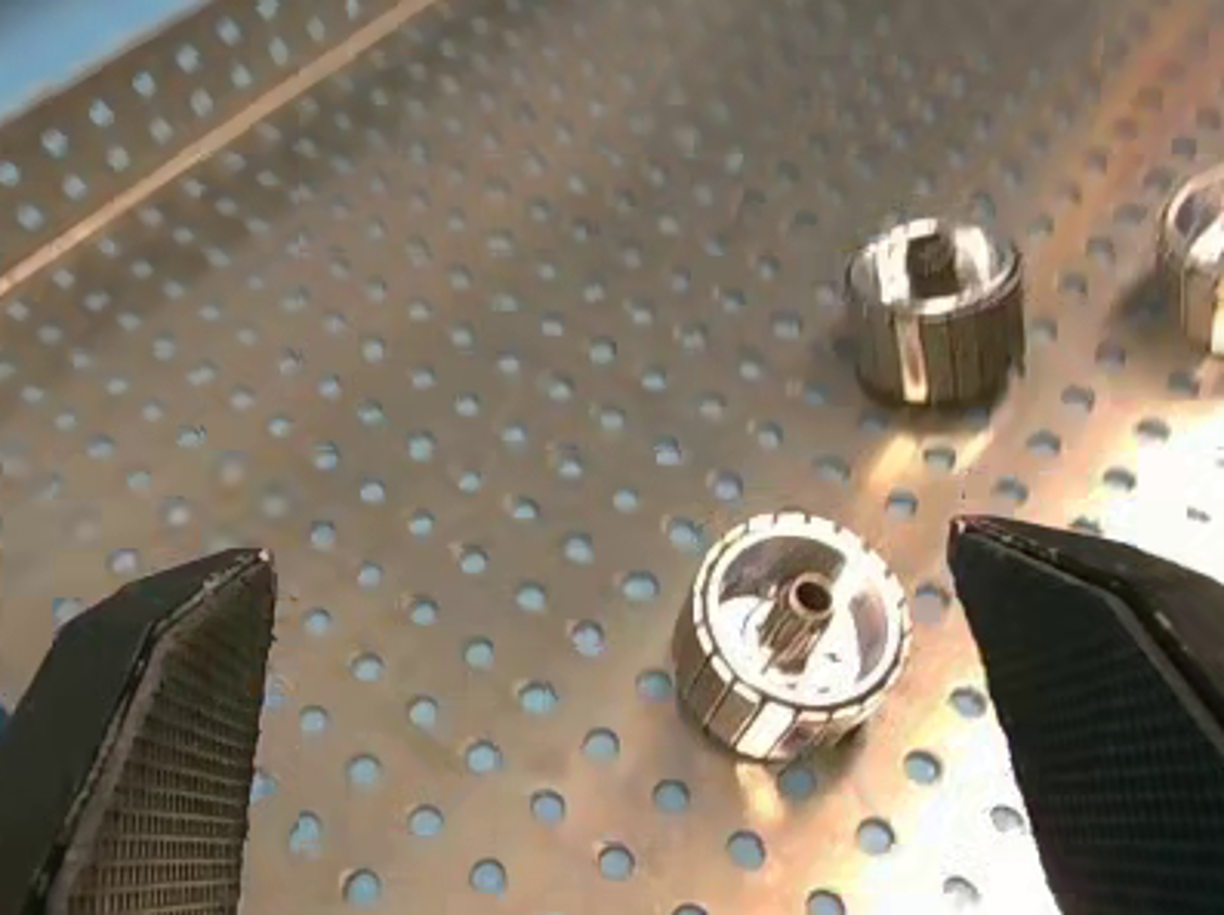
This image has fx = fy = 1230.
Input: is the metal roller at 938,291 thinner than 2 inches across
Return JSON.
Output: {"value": true}
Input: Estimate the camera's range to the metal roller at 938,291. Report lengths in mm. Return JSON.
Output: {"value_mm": 255}
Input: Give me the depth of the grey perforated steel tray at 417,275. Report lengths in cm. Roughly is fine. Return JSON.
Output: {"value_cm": 30}
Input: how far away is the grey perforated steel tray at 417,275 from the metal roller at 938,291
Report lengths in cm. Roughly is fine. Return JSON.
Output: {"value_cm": 12}
